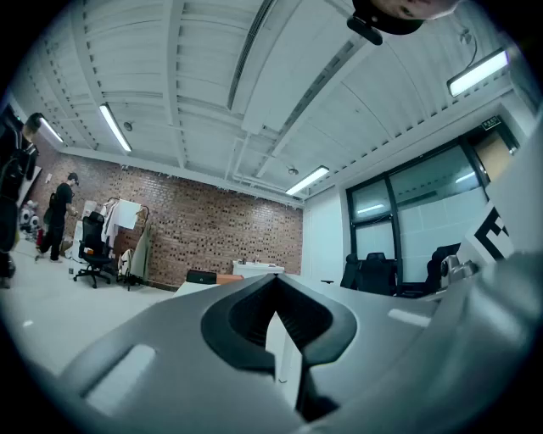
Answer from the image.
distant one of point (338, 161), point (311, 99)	point (338, 161)
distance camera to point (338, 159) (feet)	7
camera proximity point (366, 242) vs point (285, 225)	point (366, 242)
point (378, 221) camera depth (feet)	7
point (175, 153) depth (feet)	8
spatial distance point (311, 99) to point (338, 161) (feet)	5
